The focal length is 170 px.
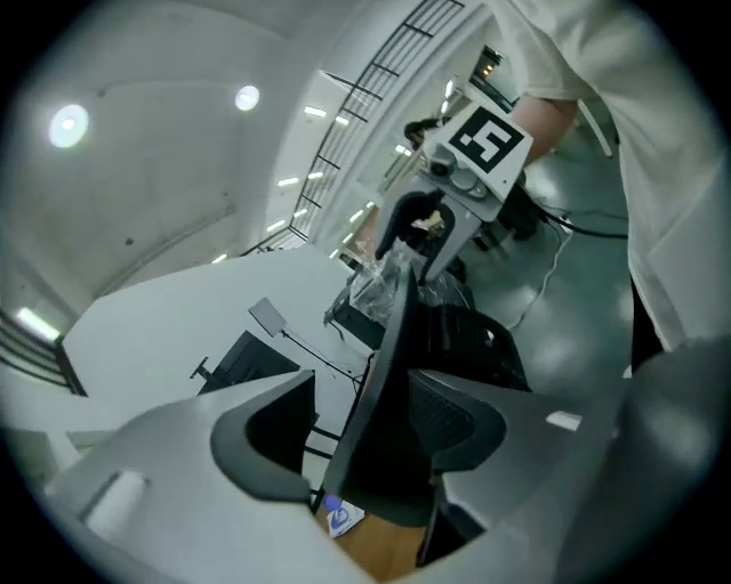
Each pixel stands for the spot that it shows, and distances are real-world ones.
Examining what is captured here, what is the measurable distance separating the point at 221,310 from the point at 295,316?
2.975ft

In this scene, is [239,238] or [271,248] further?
[239,238]

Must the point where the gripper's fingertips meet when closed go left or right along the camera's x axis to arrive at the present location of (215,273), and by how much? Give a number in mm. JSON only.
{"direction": "left", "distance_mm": 2041}

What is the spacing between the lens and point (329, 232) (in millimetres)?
5501

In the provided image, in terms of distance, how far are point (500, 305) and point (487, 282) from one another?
0.371 metres

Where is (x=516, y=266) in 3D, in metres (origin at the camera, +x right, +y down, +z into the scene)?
(1.395, -0.192, 1.275)

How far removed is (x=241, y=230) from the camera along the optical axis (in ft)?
20.034

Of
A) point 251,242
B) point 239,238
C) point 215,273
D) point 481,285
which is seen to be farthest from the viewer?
point 251,242

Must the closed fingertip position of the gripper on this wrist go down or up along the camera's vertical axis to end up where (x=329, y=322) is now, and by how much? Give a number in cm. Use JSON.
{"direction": "down", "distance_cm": 37.2}

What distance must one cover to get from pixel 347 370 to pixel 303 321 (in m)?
0.829

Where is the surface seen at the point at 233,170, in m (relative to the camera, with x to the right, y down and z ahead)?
(-4.048, -3.604, 3.901)

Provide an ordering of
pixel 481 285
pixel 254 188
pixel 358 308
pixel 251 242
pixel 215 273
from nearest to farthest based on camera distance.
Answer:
1. pixel 358 308
2. pixel 481 285
3. pixel 215 273
4. pixel 254 188
5. pixel 251 242

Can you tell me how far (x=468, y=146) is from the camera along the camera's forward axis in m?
0.120

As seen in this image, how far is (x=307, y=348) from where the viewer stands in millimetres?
1887

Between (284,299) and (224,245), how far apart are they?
6090mm

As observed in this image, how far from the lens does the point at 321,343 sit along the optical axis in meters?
2.011

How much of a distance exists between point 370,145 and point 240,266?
376.3cm

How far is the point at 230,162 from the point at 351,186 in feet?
12.491

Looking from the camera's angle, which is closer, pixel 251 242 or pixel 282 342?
pixel 282 342

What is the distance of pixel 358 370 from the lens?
6.647ft

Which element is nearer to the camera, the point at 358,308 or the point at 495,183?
the point at 495,183

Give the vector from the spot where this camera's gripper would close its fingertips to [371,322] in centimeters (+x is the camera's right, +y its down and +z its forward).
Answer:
(6.2, 32.0, 169.0)

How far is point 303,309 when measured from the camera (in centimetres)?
221.8

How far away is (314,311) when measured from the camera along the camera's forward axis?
2283mm

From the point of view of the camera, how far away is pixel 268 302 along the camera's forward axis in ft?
5.740

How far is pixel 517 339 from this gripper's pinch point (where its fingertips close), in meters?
1.411

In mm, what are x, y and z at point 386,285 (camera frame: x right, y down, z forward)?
(147, -10, 1165)
